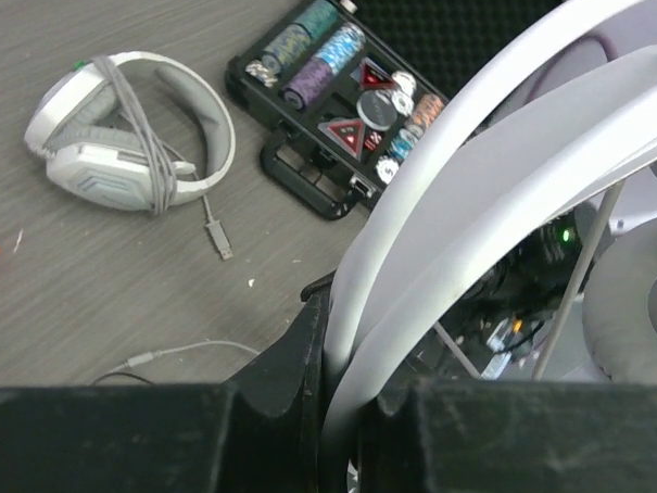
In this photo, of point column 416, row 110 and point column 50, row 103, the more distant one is point column 416, row 110.
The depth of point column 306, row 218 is 24 inches.
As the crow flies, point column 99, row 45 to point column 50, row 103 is 7 inches.
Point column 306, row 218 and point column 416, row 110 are 9 inches apart.
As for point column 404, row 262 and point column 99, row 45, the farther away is point column 99, row 45.
